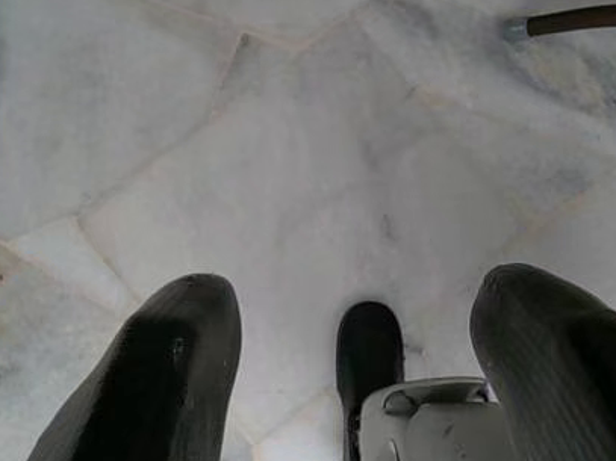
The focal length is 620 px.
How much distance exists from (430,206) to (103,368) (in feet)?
2.12

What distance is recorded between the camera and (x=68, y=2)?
0.73 m

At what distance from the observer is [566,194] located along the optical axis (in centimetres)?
69.4

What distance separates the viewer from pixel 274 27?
719 millimetres

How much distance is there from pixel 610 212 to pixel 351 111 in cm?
31.5

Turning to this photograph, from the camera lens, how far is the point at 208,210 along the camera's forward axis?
693 mm

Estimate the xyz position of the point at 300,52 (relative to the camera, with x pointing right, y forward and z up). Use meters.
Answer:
(-0.009, 0.715, 0.205)

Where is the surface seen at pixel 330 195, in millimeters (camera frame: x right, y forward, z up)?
(26, 694, 38)

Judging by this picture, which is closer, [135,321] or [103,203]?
[135,321]

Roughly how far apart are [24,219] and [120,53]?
0.22 metres

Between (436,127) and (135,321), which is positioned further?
(436,127)

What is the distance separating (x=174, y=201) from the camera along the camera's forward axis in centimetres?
69.5

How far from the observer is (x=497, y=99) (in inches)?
27.87

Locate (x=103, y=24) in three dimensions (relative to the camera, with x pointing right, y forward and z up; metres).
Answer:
(-0.237, 0.722, 0.238)

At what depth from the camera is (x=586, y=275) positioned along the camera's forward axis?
0.68 meters

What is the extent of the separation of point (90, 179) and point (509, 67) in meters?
0.50

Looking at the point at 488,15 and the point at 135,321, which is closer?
the point at 135,321

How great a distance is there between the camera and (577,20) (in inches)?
25.71

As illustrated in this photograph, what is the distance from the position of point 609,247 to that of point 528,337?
2.230 ft

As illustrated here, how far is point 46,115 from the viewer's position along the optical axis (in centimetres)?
71.0

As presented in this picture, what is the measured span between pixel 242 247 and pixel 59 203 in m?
0.21
